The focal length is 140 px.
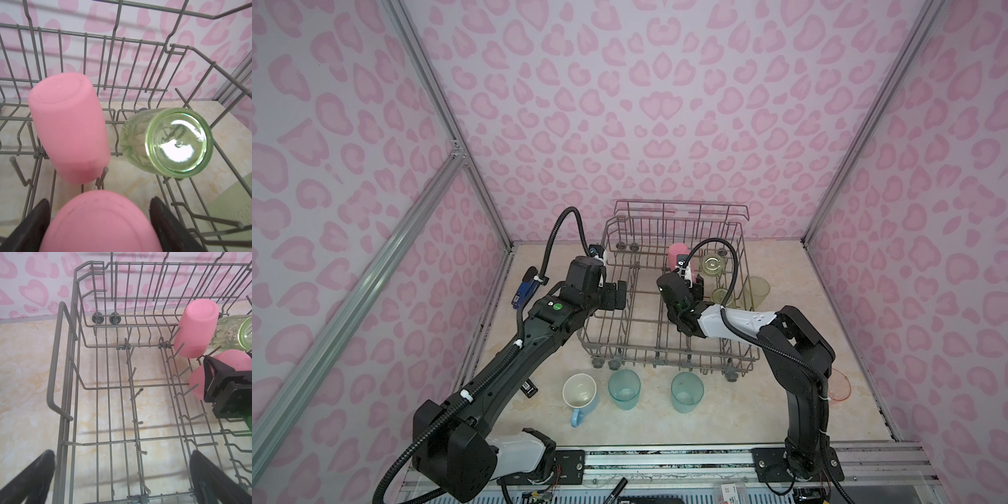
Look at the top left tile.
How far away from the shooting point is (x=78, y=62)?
12.60 inches

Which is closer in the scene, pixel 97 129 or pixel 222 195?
pixel 97 129

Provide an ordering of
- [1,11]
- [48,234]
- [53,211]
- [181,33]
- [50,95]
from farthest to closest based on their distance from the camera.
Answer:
[181,33]
[1,11]
[53,211]
[50,95]
[48,234]

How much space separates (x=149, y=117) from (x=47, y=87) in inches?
4.17

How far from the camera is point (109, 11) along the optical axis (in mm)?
282

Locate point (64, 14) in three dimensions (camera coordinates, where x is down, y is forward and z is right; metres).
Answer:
(-0.200, 0.254, -0.118)

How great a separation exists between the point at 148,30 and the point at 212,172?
0.32 metres

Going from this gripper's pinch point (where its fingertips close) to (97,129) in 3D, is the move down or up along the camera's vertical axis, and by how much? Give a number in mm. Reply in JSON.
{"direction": "up", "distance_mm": 48}

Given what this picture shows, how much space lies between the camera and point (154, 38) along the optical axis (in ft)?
1.16

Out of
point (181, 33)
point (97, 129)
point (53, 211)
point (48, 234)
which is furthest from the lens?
point (181, 33)

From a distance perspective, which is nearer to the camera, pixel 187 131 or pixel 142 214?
pixel 142 214

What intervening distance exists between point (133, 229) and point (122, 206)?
1.0 centimetres

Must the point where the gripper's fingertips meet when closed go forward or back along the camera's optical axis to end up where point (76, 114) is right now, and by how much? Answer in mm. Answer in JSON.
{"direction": "forward", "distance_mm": 18}

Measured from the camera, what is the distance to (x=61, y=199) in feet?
0.62

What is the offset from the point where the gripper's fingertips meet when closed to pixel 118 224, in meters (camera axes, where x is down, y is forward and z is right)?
(-0.005, -0.021, 0.016)

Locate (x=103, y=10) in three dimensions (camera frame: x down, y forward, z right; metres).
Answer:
(-0.214, 0.276, -0.046)

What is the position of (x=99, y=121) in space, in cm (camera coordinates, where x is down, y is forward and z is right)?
(-0.4, 13.4, -2.7)

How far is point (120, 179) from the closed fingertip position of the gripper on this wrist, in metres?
0.16

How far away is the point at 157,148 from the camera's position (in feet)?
0.46

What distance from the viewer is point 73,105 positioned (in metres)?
0.11

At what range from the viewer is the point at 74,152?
0.407 feet

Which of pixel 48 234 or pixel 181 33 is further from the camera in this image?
pixel 181 33

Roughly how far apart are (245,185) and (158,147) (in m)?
0.12

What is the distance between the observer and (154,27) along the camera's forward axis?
338mm

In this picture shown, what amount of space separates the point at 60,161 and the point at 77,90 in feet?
0.22

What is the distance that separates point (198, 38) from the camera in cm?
39.7
